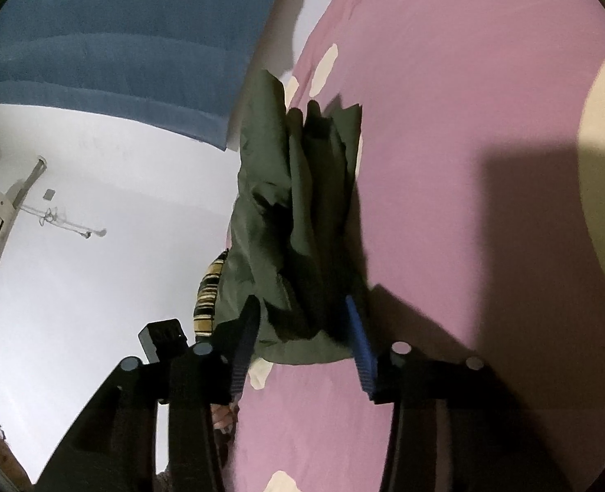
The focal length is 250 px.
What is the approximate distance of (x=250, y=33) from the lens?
0.47 metres

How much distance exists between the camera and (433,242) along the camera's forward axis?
98 mm

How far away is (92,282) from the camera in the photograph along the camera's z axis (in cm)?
108.1

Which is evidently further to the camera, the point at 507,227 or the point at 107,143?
the point at 107,143

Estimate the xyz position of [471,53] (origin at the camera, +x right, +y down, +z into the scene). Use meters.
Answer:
(0.084, -0.095, 0.078)

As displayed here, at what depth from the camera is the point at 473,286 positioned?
0.246ft

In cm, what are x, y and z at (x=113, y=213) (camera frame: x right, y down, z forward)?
(-118.4, -19.5, 125.8)

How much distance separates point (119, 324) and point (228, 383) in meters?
1.47

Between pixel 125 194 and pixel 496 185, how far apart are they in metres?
1.77

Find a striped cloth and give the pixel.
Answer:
(209, 301)

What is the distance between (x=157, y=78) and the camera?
1.848 feet

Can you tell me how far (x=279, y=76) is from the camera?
65.1 cm

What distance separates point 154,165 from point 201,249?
1.929 feet

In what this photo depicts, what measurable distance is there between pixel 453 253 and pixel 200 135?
0.87 meters

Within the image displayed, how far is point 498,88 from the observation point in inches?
2.58

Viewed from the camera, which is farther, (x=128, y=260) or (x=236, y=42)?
(x=128, y=260)

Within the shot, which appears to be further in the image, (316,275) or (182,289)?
(182,289)

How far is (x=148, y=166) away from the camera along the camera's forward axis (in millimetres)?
1088
